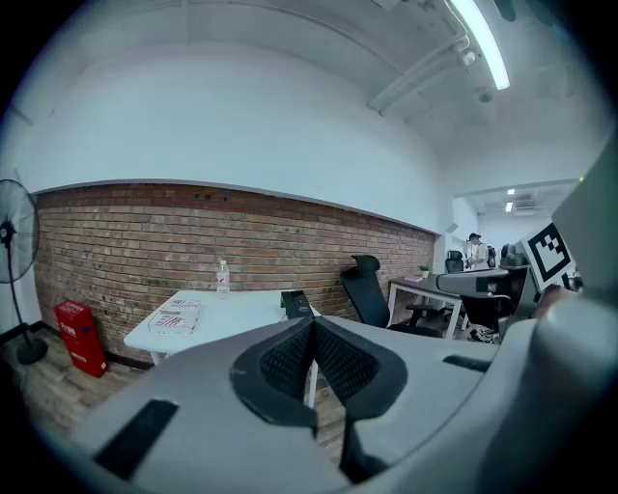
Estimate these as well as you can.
What's the depth of point <347, 309> in this frame? Use a full sentence. Point <347, 309> appears at a camera distance of 1.31 metres.
What's the depth of point <195, 178> in this frame? Use a full sentence. Point <195, 178> appears at a camera distance of 0.69 metres.
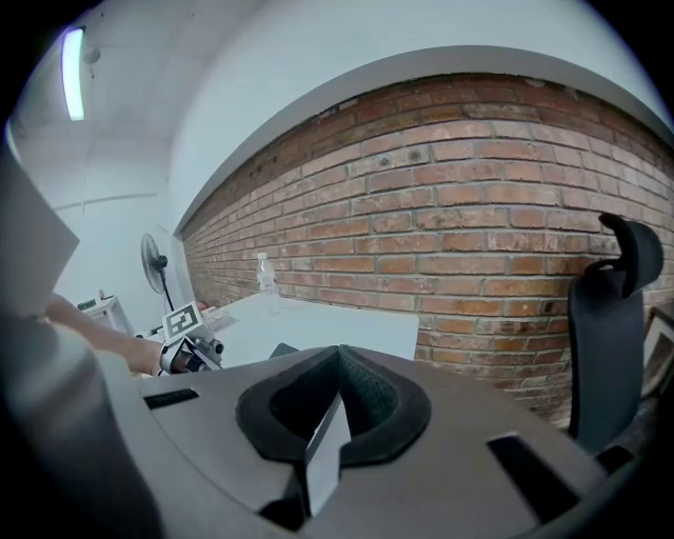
What's the depth of point <411, 278> in this frame? Use a full sentence. Point <411, 278> appears at a camera distance of 0.43 metres.
What's the depth of point <210, 268> in this frame? Use a full sentence. Point <210, 268> appears at a camera distance of 1.29 metres.
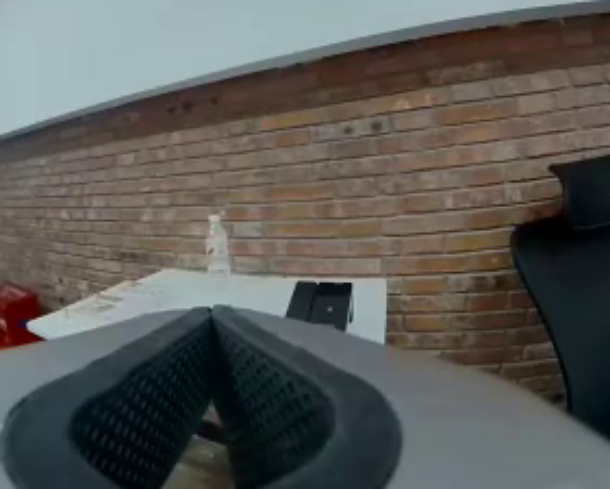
What's the depth of point <480, 350> in this frame? Use a full sentence. Point <480, 350> appears at a camera distance of 1.02 metres.
What's the depth of point <161, 7> in this frame? Use a full sentence. Point <161, 7> appears at a camera distance of 0.88 metres.
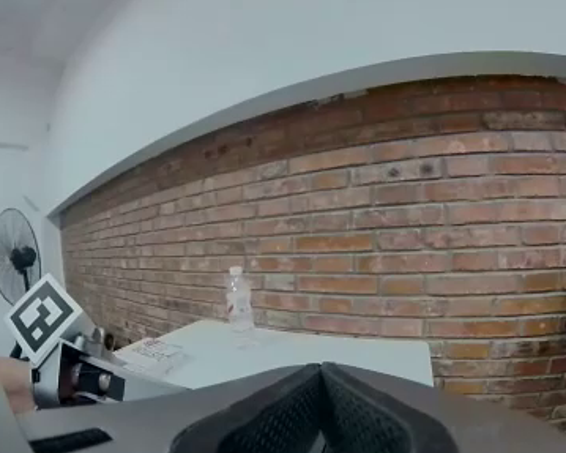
What's the depth of point <525, 322> in this frame? Use a full sentence. Point <525, 322> appears at a camera distance of 0.38 metres.
What's the depth of point <152, 223> in this frame? Use a full sentence. Point <152, 223> appears at a camera distance of 1.10 metres.
